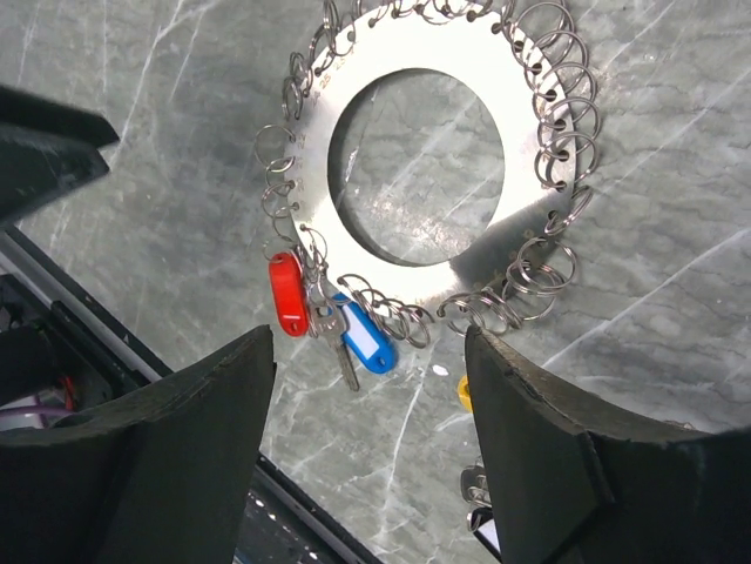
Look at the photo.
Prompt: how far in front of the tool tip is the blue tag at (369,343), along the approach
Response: About 4.5 cm along the axis.

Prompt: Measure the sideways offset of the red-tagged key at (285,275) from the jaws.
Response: From here, 4.9 cm left.

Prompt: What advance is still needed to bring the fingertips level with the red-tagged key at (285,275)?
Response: It's 8.3 cm.

